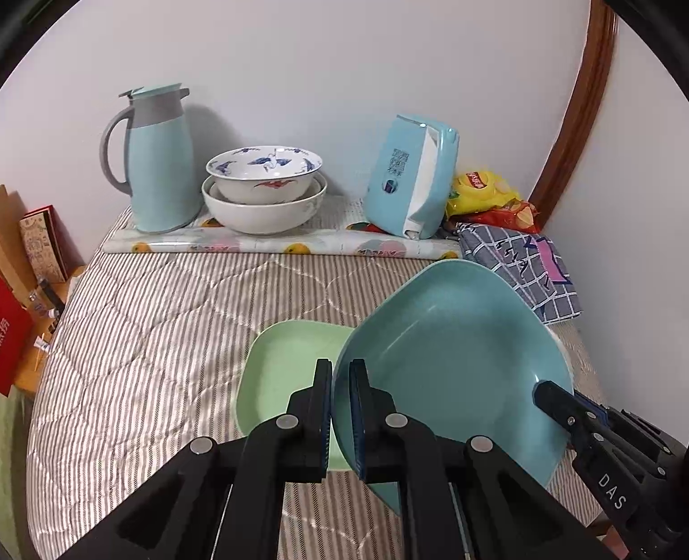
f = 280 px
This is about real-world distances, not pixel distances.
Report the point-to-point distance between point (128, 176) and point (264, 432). ~43.3 centimeters
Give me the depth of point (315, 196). ~36.9 centimeters
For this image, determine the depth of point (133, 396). ~20.7 centimeters
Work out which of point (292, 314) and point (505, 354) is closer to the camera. point (505, 354)
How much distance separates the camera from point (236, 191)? ~33.8 centimeters
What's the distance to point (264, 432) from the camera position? ~7.0 centimeters
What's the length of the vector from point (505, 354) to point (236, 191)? ~35.1 centimeters
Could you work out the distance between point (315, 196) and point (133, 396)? ~33.7 centimeters
